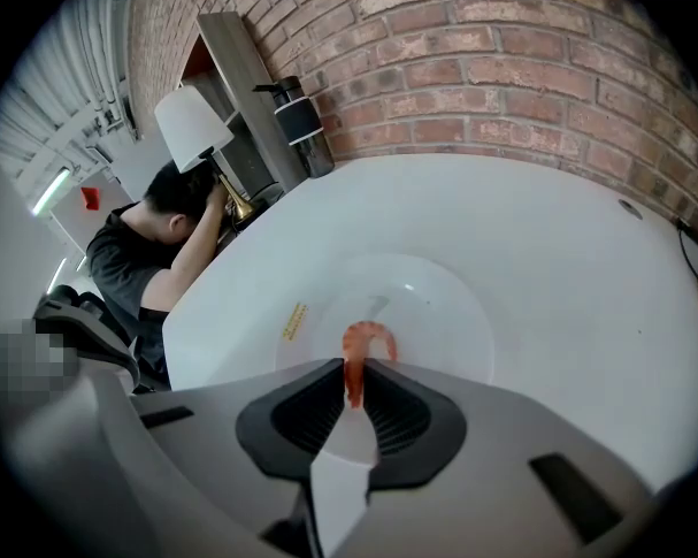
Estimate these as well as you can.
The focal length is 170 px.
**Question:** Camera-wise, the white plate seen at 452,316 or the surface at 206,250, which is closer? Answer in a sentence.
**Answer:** The white plate seen at 452,316 sits closer.

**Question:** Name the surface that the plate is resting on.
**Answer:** A white tabletop

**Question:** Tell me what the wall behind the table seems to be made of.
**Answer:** Reddish brick

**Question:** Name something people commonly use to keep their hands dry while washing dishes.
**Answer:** Rubber gloves

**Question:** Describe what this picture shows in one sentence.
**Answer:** A gripper with black fingertips holds an orange shrimp over a white plate on a white table, while a person in dark clothes leans over at the left near a lamp.

